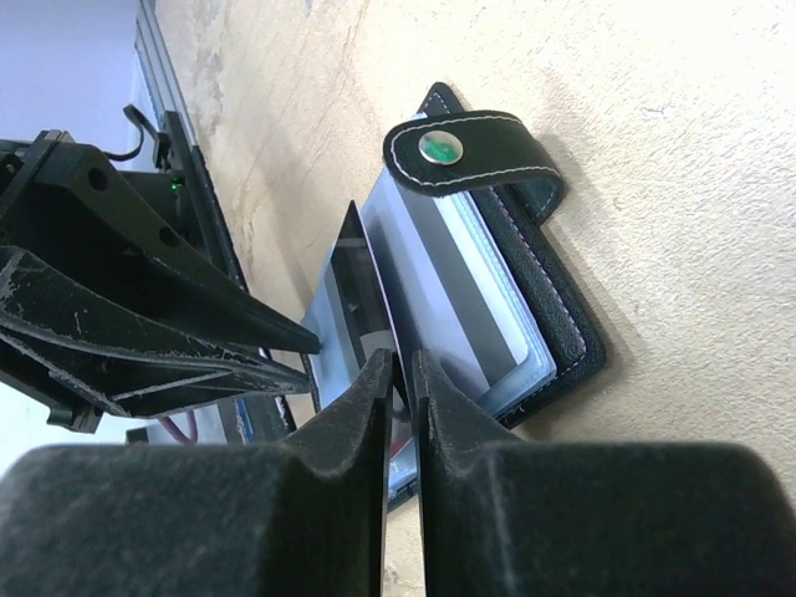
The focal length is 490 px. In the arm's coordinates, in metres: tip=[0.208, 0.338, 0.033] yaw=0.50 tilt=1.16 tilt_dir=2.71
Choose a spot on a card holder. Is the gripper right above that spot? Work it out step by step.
Card holder: pixel (520, 205)
Where the gripper would land: (457, 350)
Offset right in the picture ≈ 0.032 m
Offset up in the picture ≈ 0.043 m
Picture right, in the arm's axes = (cos(yaw), sin(yaw)) = (cos(0.50), sin(0.50)) = (0.878, 0.479)
Picture up, in the arm's axes = (-sin(yaw), cos(yaw)) = (-0.479, 0.878)
Move = offset right × picture right + offset up × picture up = 0.032 × (0.878, 0.479) + 0.043 × (-0.479, 0.878) = (0.007, 0.053) m
New position = tip + move = (0.208, 0.338) + (0.007, 0.053) = (0.215, 0.391) m
Distance to move = √(0.007² + 0.053²) = 0.053 m
Lined up (within 0.02 m)? 0.053 ≥ 0.02, so no
